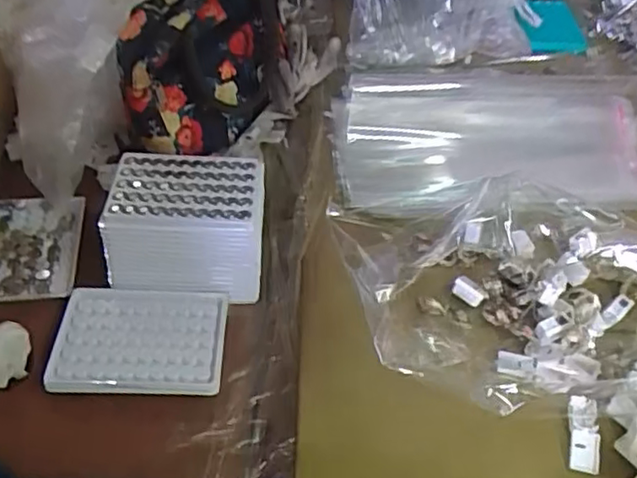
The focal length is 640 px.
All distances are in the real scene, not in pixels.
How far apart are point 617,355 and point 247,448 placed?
296 millimetres

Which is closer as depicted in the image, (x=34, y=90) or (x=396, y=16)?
(x=34, y=90)

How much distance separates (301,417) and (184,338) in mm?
125

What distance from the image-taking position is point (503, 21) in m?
0.799

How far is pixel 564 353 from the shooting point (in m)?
0.485

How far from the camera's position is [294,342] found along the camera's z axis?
52.8 cm

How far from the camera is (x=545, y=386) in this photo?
46.8 centimetres

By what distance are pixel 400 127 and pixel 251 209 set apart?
21.8 centimetres

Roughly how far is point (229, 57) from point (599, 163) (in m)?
0.397

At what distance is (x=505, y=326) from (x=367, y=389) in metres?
0.131

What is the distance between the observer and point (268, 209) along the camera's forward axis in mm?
646

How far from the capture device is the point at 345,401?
460mm

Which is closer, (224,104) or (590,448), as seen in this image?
(590,448)

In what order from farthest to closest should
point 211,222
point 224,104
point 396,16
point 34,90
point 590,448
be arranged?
point 396,16 > point 224,104 > point 34,90 > point 211,222 > point 590,448

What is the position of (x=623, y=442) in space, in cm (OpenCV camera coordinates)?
(21.3, 14.2, 44.2)

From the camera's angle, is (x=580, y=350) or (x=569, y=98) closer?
(x=580, y=350)

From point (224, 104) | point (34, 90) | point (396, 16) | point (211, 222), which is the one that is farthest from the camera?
point (396, 16)

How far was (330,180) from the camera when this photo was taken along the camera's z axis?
2.028ft

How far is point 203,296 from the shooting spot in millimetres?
547

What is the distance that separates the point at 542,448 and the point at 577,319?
0.353ft

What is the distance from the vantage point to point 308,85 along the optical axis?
0.735m

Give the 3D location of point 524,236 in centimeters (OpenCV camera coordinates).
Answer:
(18.4, -0.3, 56.6)

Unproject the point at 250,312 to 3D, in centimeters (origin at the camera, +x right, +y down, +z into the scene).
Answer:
(-6.0, 6.4, 56.2)
